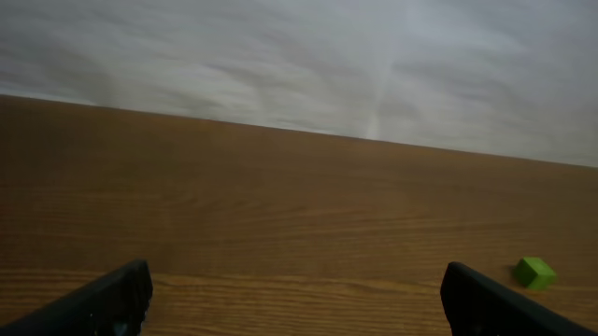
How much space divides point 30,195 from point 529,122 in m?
0.936

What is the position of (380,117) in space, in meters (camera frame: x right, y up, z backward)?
(0.192, 0.113, -0.659)

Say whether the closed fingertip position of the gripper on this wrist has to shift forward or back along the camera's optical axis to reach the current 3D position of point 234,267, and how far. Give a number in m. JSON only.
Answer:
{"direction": "forward", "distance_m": 0.214}

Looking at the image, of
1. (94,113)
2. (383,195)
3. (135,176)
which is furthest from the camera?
(94,113)

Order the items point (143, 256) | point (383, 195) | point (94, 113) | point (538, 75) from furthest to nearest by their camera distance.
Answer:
point (538, 75), point (94, 113), point (383, 195), point (143, 256)

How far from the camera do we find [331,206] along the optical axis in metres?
0.432

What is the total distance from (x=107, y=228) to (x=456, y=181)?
1.865 feet

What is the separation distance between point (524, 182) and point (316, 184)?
0.466m

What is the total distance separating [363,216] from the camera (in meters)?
0.425

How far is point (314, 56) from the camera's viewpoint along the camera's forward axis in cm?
58.3

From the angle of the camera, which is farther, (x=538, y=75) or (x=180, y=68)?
(x=538, y=75)

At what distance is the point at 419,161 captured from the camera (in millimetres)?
621

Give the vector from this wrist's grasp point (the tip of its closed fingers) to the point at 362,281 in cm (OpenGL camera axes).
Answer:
(7.4, -8.5, -22.7)

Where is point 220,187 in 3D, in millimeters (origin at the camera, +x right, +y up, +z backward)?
(-101, -26, -429)

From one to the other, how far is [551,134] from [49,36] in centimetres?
107.7

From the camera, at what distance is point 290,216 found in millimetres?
397

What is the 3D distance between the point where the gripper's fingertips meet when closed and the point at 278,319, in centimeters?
19.9

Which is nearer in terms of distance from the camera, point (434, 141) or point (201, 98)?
point (201, 98)

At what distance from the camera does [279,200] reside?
1.395 feet

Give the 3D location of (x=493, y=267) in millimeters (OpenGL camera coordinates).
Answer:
(253, -124, -377)

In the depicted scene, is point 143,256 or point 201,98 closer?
point 143,256

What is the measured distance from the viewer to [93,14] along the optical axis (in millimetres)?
515

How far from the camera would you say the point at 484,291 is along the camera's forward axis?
0.074 meters

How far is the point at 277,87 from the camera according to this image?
0.607m

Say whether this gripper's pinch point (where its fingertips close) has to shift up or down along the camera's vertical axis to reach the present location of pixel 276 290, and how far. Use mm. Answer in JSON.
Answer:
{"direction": "down", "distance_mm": 83}

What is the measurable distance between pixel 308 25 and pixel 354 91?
0.158m

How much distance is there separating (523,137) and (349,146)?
444 mm
